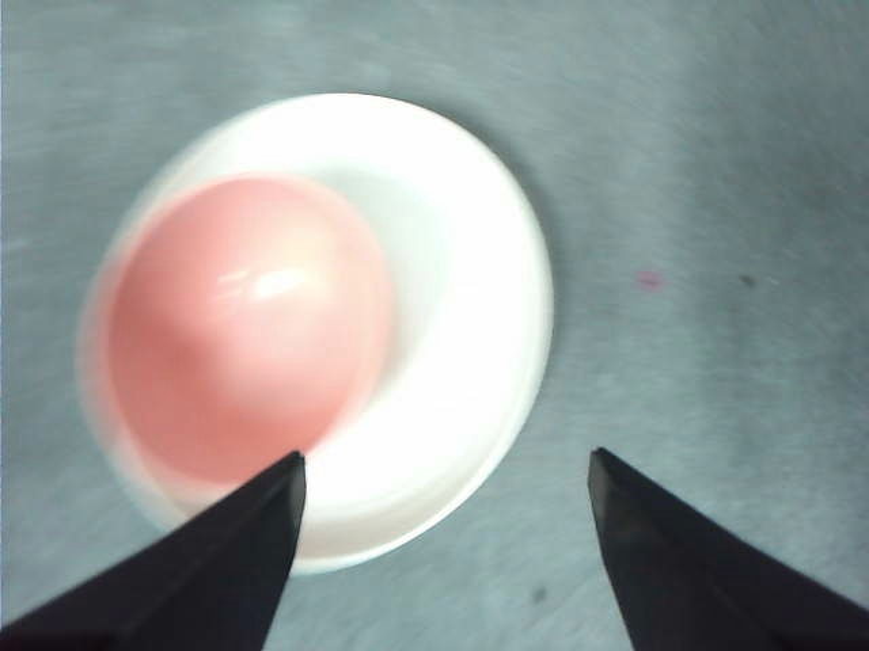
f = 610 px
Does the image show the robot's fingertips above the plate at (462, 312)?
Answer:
no
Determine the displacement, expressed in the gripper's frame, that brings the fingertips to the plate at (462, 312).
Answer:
right 0.7 centimeters, down 2.0 centimeters and forward 14.8 centimeters
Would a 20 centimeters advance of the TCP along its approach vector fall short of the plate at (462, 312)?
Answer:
no
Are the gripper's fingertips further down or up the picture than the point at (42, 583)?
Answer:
up
